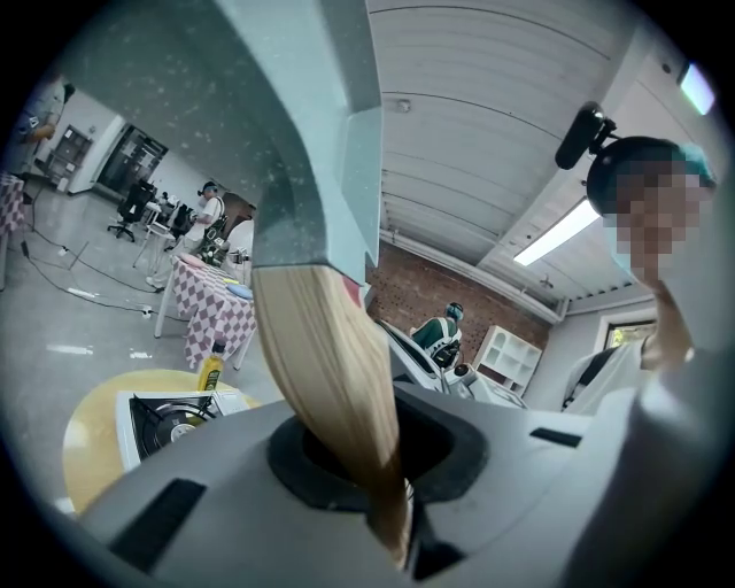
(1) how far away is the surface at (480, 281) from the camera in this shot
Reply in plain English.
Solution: The surface at (480, 281) has a depth from the camera of 272.9 cm.
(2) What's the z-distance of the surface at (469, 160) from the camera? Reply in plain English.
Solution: Measured from the camera, the surface at (469, 160) is 131.0 cm away.
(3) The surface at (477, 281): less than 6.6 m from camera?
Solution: Yes.
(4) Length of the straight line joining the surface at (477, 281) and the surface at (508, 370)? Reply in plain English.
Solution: As the crow flies, the surface at (477, 281) to the surface at (508, 370) is 159.7 cm.
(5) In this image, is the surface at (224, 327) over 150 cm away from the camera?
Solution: No.
